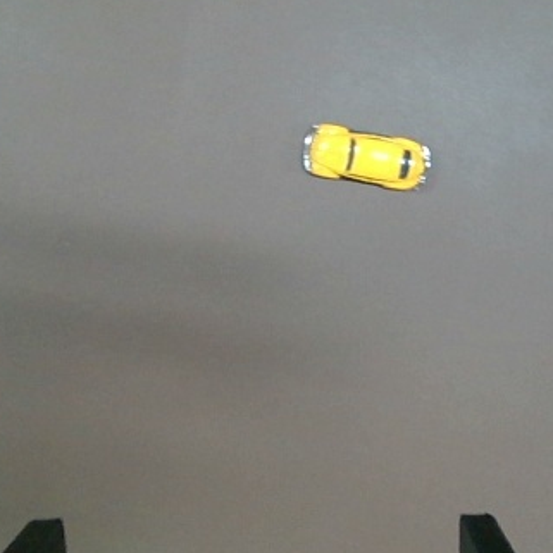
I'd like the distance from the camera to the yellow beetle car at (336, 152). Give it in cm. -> Roughly 59.6 centimetres.
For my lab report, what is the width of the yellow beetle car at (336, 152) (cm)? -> Roughly 4.3 centimetres.
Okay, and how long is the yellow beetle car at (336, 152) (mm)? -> Roughly 115 millimetres.
